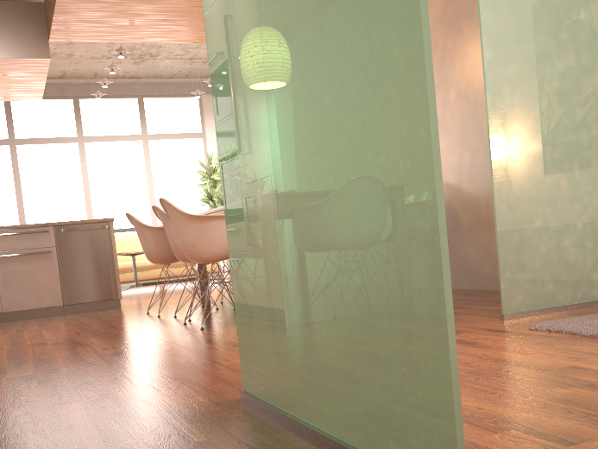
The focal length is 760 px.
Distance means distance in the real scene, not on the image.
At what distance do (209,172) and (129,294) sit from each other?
10.3 feet

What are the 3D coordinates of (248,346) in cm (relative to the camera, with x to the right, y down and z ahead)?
(-16, 38, 237)

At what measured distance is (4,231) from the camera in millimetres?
7298

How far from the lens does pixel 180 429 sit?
6.98 feet

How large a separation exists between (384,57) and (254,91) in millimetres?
745

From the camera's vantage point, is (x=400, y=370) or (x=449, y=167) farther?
(x=449, y=167)

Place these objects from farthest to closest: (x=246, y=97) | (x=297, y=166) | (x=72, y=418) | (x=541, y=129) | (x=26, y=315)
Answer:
(x=26, y=315) > (x=541, y=129) > (x=72, y=418) > (x=246, y=97) > (x=297, y=166)

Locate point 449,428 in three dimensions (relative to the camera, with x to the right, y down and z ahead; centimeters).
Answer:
(26, 35, 127)

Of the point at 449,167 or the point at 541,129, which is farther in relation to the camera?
the point at 449,167

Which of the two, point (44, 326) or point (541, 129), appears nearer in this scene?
point (541, 129)

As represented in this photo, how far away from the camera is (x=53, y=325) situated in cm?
625

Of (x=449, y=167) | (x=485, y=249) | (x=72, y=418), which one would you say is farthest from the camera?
(x=449, y=167)

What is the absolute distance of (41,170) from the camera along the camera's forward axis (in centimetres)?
1234

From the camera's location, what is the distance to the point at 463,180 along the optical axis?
5.81 metres

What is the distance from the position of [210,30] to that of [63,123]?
10.7 meters

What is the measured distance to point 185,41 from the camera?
866cm

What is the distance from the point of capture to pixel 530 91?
154 inches

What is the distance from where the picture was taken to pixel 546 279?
3886 millimetres

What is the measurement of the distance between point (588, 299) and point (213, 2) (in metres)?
2.63

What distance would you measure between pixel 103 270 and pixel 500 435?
6.32 m

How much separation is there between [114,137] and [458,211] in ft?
26.8

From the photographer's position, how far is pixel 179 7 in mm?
7484

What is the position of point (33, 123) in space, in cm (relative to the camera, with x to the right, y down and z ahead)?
(-415, -155, 1235)
